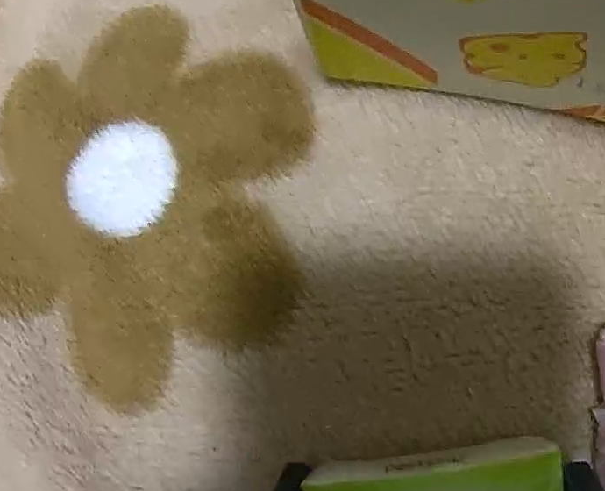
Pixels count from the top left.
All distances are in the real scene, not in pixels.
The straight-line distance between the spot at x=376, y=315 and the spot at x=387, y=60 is 61 mm.
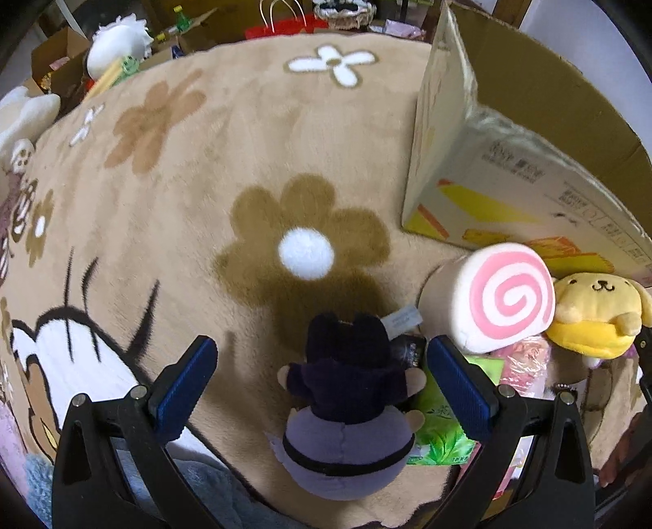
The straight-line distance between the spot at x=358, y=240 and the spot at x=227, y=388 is 130 mm.
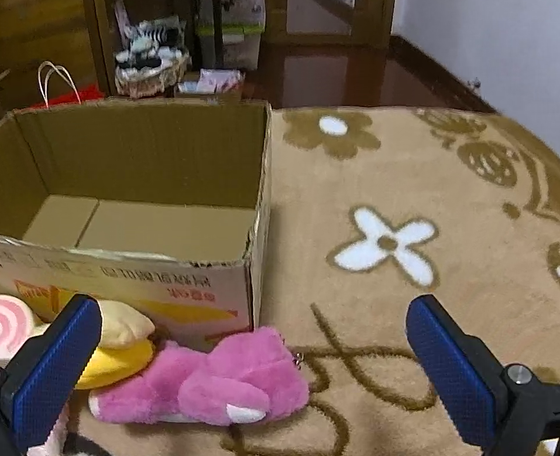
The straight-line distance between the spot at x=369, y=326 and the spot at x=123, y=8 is 1490 mm.
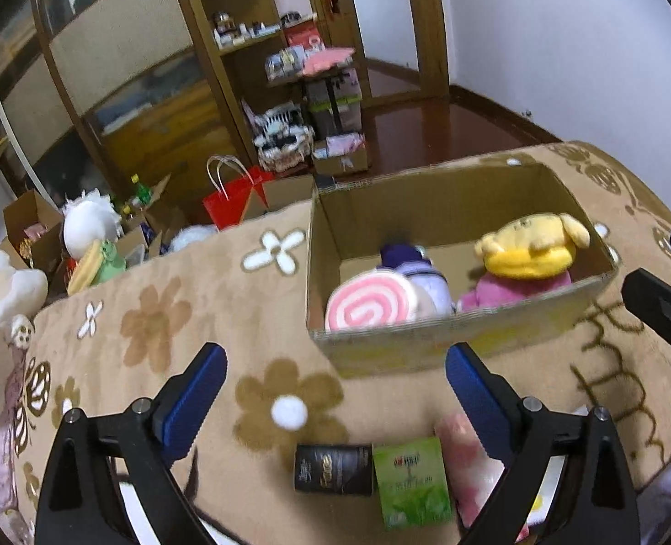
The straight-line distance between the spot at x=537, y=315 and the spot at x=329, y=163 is 1120 mm.
